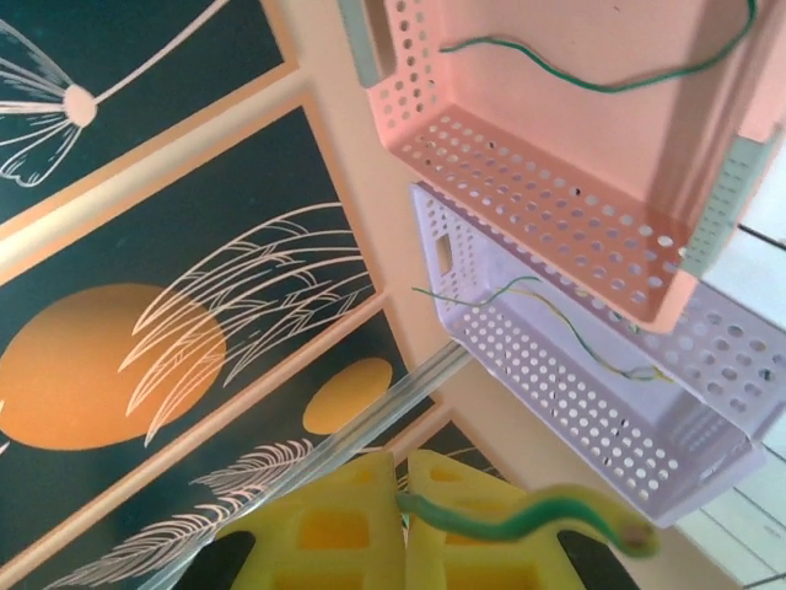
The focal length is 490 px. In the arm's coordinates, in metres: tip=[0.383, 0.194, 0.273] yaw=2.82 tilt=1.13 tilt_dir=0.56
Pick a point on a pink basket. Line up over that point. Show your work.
Pink basket: pixel (598, 183)
Spot straight below the gripper: right of the image
Error right in the image ≈ -0.073 m
Error up in the image ≈ -0.215 m
Image right, in the arm's axes = (cos(yaw), sin(yaw)) = (cos(2.82), sin(2.82)) = (-0.949, 0.316)
Image up, in the arm's axes = (-sin(yaw), cos(yaw)) = (-0.316, -0.949)
Move = error right * image right + error up * image up = -0.073 * (-0.949, 0.316) + (-0.215) * (-0.316, -0.949) = (0.137, 0.181) m
Target = tip + move = (0.383, 0.194) + (0.137, 0.181) = (0.520, 0.375) m
Length of the move = sqrt(0.137^2 + 0.181^2) = 0.227 m
Lined up to begin with (within 0.02 m)? 0.227 >= 0.02, so no
